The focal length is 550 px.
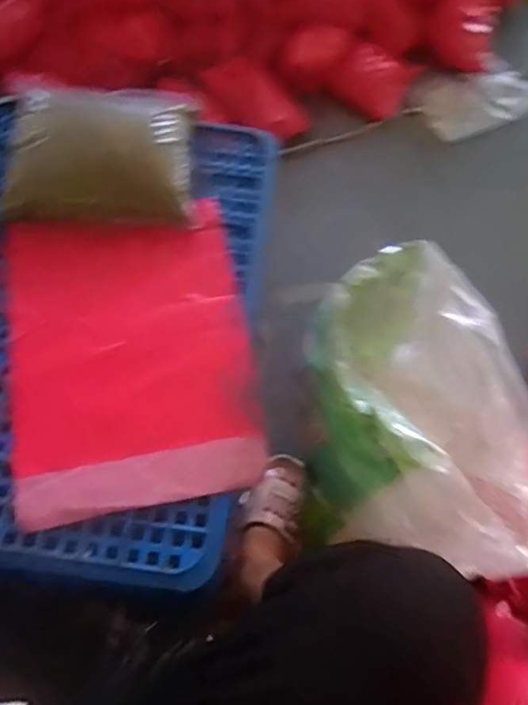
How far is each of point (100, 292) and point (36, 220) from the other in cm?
12.5

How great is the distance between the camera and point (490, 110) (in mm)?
1243

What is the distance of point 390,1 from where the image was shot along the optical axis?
3.958 feet

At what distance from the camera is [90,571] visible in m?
0.51

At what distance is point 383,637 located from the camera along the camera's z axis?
1.366ft

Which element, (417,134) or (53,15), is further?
(417,134)

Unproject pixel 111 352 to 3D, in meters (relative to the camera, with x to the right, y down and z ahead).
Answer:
(-0.165, -0.001, 0.591)

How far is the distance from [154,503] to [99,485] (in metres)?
0.06

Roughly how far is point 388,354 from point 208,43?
828mm

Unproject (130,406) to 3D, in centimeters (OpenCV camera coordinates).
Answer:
(-14.0, 5.7, 58.0)

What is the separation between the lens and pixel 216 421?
23.61 inches

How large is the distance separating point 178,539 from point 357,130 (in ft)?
3.27

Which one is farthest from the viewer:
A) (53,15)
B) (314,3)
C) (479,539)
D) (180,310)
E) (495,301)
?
(495,301)

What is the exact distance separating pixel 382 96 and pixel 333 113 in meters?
0.13

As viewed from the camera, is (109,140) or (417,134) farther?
(417,134)

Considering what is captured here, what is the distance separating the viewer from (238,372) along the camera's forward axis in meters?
0.61

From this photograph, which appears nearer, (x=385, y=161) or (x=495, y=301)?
(x=385, y=161)

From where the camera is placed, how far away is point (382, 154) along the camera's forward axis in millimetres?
1195

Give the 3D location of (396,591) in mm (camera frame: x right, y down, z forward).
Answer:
(99, 179, 422)

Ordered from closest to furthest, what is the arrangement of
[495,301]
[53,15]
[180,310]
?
[180,310] < [53,15] < [495,301]

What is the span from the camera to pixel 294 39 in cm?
113.8

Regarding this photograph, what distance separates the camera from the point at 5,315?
0.60 metres

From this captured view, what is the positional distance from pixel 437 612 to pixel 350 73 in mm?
1111
